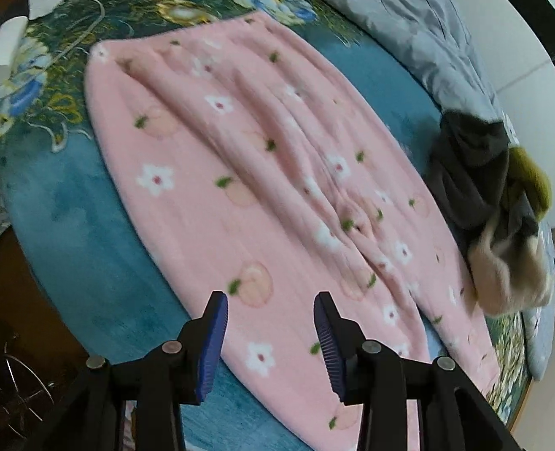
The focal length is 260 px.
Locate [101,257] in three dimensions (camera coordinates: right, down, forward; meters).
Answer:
(-0.162, 0.028, 0.198)

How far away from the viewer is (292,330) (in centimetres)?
23.9

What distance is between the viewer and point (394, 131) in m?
0.42

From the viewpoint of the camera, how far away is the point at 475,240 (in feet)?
1.26

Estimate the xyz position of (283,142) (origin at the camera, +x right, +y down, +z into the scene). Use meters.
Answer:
(0.007, -0.093, 0.283)

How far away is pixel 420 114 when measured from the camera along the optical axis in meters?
0.48

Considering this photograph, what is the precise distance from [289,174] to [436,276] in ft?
0.90

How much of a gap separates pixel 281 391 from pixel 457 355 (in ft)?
1.14

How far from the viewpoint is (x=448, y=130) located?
15.51 inches

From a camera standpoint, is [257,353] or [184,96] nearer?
[257,353]

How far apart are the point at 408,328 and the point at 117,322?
1.117ft

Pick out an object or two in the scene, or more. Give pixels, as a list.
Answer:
- grey quilt (396, 5)
- white box (2, 52)

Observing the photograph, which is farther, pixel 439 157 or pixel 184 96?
pixel 439 157

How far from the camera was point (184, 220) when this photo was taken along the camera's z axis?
23.3 cm

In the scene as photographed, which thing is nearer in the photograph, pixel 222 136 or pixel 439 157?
pixel 222 136

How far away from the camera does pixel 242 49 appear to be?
0.962 feet

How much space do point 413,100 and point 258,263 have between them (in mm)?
526

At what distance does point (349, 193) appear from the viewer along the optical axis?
0.987 ft
